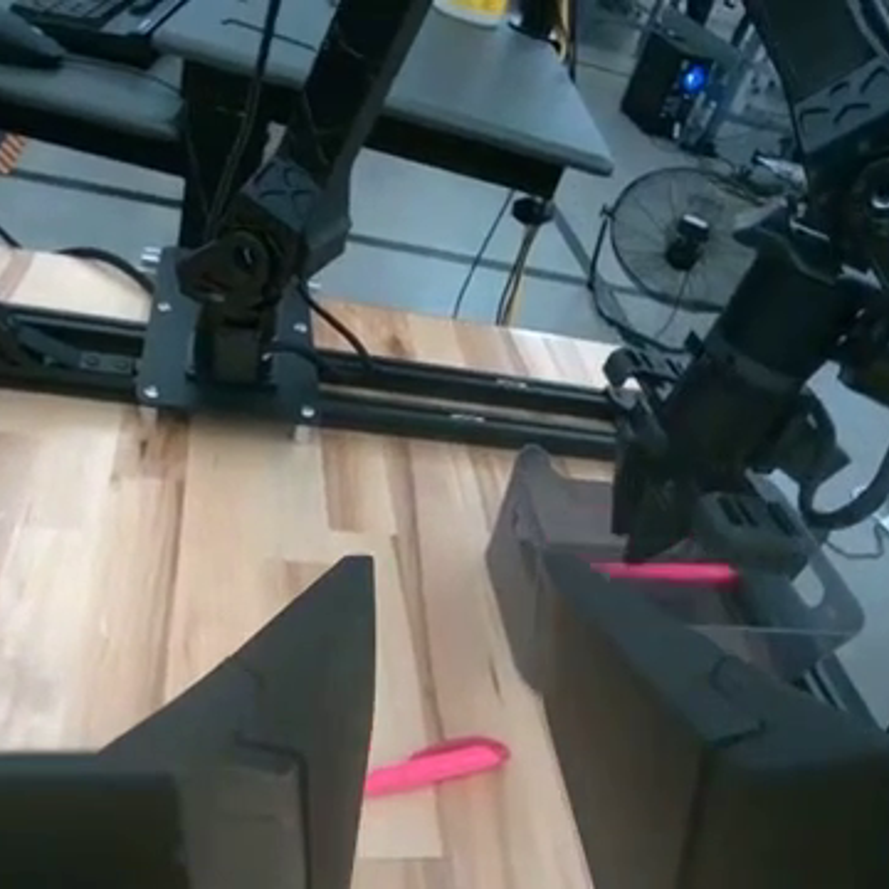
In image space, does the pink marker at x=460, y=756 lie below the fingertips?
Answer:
Yes.
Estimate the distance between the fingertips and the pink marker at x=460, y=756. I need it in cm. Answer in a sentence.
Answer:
The distance separating the pink marker at x=460, y=756 from the fingertips is 33.1cm.
